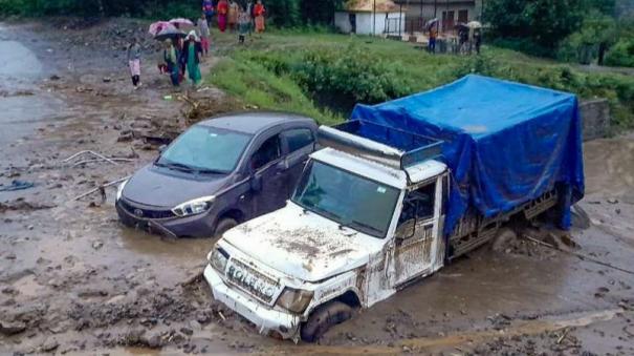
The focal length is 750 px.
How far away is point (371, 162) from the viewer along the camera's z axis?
9047mm

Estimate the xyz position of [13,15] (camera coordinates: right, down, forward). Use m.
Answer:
(-14.21, -7.59, 35.06)

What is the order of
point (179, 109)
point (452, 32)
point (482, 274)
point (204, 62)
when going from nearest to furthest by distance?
point (482, 274) < point (179, 109) < point (204, 62) < point (452, 32)

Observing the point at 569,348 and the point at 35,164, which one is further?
the point at 35,164

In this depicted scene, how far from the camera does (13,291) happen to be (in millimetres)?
8789

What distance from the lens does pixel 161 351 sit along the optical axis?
7.65 meters

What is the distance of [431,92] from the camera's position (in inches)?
481

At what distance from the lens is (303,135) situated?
11492mm

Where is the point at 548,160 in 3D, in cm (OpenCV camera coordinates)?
(353, -27, 1145)

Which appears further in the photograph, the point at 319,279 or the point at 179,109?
the point at 179,109

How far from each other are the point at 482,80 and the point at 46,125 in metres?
9.80

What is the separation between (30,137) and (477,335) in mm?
10996

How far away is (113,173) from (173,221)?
3.88 metres

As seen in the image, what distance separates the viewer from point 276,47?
26.6 meters

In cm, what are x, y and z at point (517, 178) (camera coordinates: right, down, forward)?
(287, 0, 1077)

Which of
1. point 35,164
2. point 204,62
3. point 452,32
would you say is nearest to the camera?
point 35,164

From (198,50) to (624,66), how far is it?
22.3m

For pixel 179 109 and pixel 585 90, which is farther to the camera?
pixel 585 90

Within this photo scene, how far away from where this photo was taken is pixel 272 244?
8070 mm

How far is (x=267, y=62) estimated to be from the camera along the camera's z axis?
23.5m

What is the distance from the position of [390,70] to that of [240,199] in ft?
45.5

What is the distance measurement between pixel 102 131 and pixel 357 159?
8.77 metres

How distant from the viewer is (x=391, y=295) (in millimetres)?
8781
